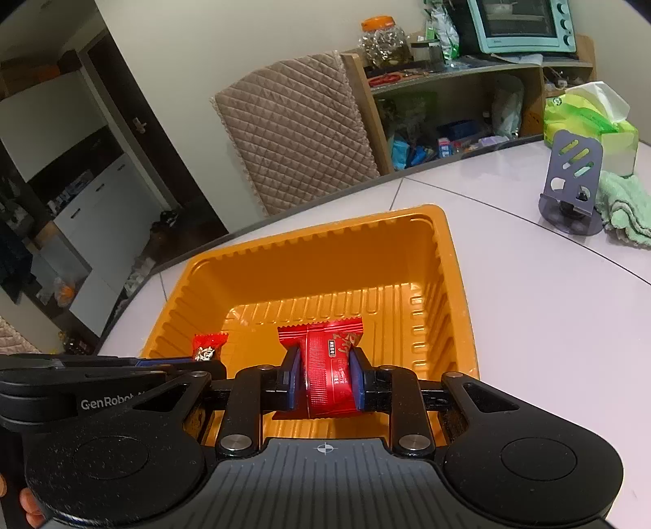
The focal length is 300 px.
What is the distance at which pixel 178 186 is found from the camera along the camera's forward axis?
2.767m

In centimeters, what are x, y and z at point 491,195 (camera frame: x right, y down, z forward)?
(20.6, -10.7, 32.7)

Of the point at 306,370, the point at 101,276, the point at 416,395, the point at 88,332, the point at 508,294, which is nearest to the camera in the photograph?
the point at 416,395

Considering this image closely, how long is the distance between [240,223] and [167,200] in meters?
1.927

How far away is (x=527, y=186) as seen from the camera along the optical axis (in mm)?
314

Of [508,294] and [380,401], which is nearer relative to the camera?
[380,401]

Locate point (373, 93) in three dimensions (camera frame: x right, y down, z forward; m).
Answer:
(0.127, -0.496, 0.686)

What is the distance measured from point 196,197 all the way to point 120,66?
166.6 centimetres

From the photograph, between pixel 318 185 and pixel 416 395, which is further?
pixel 318 185

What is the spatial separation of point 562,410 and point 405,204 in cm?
29.9

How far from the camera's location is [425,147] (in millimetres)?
925

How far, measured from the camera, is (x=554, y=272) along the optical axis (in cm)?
22.6

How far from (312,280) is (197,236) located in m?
2.292

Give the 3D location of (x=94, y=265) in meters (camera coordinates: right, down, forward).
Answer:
(-1.706, -0.119, 1.772)

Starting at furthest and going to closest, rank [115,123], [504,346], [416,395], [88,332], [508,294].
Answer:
[115,123] → [88,332] → [508,294] → [504,346] → [416,395]

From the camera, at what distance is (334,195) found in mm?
440

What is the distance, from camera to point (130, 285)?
1.988 metres

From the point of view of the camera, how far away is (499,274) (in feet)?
0.825

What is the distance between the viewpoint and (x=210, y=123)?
104.6cm

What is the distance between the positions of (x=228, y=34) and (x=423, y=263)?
1.132 m

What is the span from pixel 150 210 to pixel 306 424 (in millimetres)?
2996

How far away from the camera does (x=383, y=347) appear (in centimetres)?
24.6
